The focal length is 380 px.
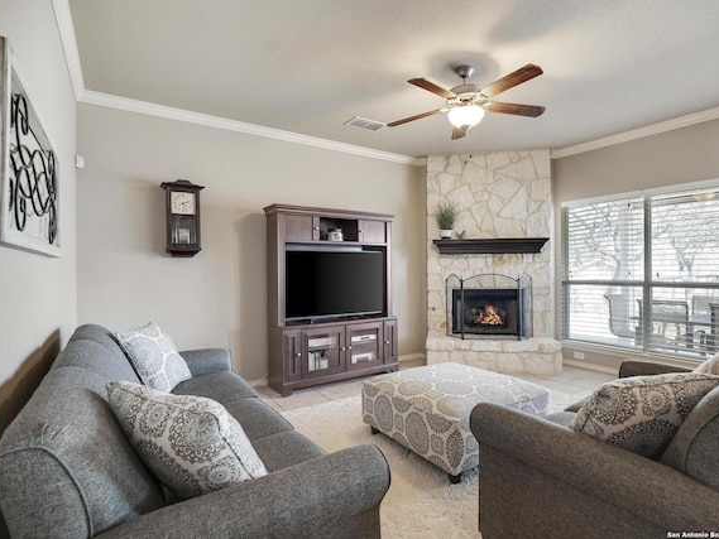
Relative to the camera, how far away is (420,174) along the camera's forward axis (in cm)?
538

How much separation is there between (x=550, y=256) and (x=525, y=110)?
2.50 metres

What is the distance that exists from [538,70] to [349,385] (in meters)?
3.27

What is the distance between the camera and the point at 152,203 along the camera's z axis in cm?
363

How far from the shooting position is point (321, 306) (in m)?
4.21

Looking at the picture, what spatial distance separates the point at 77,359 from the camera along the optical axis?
61.4 inches

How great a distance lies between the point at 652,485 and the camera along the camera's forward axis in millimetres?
1107

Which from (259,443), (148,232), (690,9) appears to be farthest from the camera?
(148,232)

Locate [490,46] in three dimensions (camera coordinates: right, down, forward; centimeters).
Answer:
(90, -154, 260)

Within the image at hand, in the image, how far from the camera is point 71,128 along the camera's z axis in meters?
3.05

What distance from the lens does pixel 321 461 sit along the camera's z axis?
1174mm

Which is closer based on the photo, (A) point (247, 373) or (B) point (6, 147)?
(B) point (6, 147)

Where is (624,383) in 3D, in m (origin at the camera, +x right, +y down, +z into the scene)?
(0.94, 0.40, 1.32)

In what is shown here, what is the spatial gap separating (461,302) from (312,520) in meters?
3.98

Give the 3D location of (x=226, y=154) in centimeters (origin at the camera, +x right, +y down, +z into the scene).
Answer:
(-137, -119, 401)

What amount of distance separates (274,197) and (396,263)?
1.85 metres

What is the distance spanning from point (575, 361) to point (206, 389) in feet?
14.5

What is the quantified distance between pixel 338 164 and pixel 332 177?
183mm

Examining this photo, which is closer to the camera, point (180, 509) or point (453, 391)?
point (180, 509)

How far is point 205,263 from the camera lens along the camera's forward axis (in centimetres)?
387

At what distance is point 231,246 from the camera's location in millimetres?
4016

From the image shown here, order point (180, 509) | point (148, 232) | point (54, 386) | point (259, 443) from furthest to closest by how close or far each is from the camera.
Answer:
point (148, 232), point (259, 443), point (54, 386), point (180, 509)

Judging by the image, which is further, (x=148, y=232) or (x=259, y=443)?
(x=148, y=232)
